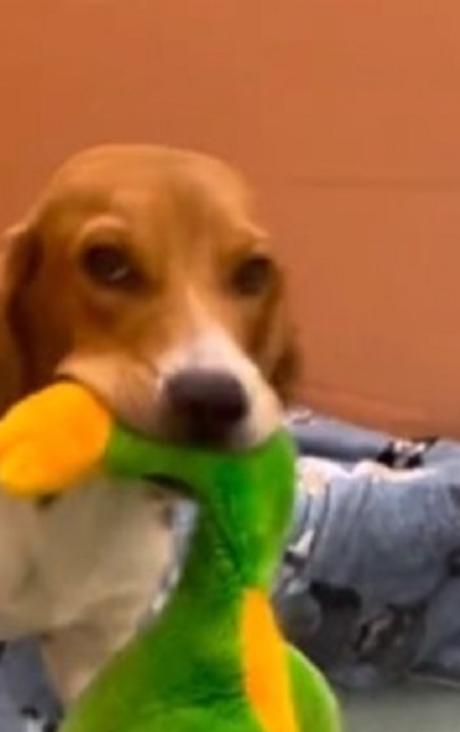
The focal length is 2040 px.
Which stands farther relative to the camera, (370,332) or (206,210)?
(370,332)

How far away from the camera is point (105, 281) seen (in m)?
1.42

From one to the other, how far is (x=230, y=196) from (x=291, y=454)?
0.63 feet

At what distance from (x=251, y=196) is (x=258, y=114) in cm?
124

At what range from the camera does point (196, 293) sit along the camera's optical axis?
141cm

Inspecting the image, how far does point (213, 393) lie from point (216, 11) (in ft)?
5.33

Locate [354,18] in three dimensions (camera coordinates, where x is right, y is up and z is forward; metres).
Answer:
(0.16, 0.44, 2.66)

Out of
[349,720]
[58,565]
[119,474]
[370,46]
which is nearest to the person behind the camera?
[119,474]

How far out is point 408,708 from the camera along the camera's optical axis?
229 centimetres

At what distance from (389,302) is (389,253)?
0.06 meters

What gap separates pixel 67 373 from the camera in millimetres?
1400

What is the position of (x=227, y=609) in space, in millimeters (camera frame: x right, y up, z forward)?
(-1, -159, 1335)

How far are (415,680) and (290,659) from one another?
3.45 feet

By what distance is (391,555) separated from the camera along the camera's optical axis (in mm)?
2359

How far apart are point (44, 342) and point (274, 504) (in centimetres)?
21

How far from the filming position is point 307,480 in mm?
2378

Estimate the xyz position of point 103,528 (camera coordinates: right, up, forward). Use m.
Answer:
(-0.10, -0.13, 1.62)

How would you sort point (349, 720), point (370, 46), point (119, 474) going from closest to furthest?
1. point (119, 474)
2. point (349, 720)
3. point (370, 46)

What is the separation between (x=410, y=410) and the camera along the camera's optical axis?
266cm

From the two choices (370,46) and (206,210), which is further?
(370,46)

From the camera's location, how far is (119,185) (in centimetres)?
147

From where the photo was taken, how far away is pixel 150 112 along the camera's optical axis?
2975 millimetres
